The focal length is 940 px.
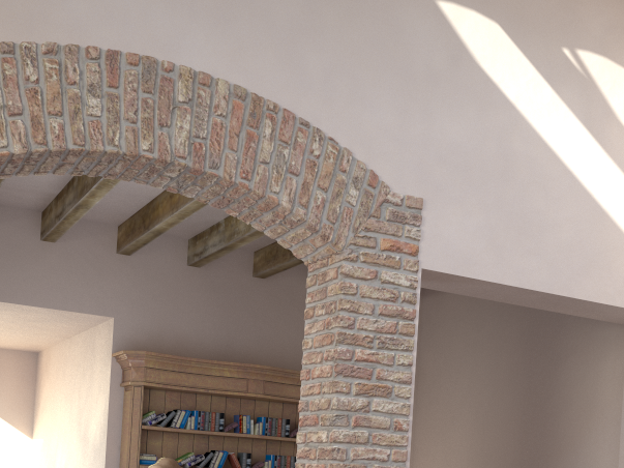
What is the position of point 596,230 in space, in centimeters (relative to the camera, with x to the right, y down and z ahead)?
(158, -2, 534)

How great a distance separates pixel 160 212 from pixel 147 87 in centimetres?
198

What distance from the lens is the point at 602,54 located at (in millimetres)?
5570

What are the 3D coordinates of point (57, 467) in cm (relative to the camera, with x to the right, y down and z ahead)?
(-226, 202, 814)

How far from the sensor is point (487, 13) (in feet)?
17.2

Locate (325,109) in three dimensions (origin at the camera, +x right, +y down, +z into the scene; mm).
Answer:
(67, -557, 4686)

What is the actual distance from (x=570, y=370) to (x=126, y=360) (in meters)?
3.11

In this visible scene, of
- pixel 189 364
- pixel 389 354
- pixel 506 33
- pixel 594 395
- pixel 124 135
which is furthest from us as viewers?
pixel 189 364

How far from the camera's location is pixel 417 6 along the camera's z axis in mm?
5036

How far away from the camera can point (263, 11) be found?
15.2ft

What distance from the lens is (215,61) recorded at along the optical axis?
448 centimetres

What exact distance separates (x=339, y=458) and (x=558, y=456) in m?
2.52

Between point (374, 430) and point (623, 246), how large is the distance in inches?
76.7

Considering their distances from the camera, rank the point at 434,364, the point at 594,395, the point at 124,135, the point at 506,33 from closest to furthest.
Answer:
the point at 124,135, the point at 506,33, the point at 594,395, the point at 434,364

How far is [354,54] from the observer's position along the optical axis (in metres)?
4.82

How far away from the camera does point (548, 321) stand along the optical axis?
6.67 m

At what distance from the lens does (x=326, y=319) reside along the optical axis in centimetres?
461

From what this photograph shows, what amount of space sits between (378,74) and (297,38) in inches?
17.2

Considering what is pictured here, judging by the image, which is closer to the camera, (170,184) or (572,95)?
(170,184)

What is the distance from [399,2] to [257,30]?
0.81 m

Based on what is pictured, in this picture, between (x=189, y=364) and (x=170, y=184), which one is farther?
(x=189, y=364)

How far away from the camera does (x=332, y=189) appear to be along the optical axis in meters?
4.61

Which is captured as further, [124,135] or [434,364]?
[434,364]
